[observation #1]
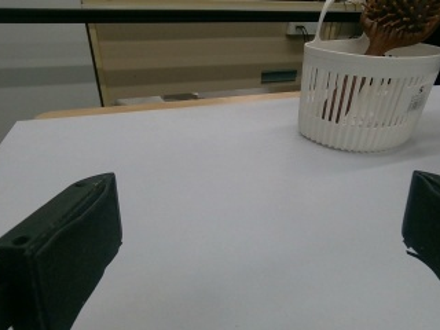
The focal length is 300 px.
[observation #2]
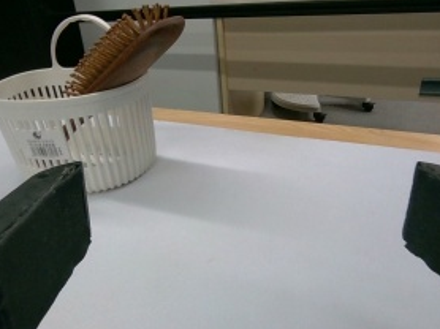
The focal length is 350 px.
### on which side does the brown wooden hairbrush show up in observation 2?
left

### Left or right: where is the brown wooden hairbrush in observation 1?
right

